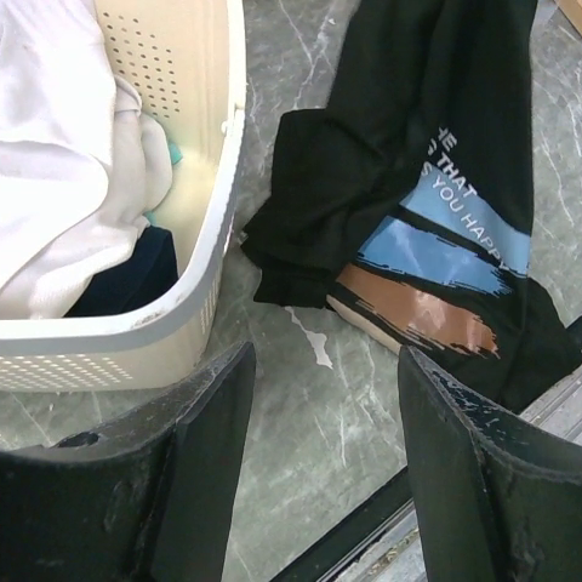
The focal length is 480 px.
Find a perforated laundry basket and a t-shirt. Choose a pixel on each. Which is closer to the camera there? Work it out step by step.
Perforated laundry basket: pixel (178, 49), depth: about 36.0 cm
T-shirt: pixel (394, 221), depth: about 41.2 cm
Depths: 36.0 < 41.2
Answer: perforated laundry basket
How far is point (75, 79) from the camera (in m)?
0.33
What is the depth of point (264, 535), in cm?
36.1
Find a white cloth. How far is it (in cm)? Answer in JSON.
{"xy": [57, 166], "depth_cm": 27.5}
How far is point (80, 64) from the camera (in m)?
0.33
